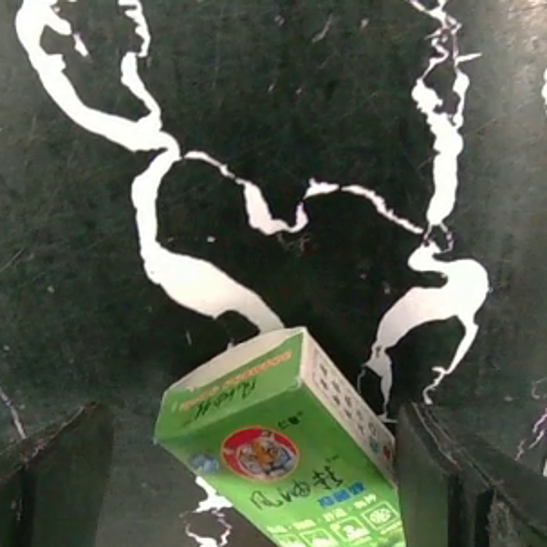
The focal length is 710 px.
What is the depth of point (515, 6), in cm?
10.2
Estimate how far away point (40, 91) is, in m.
0.113
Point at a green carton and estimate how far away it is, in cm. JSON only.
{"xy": [264, 423], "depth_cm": 13.0}
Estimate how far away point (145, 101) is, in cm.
11.3
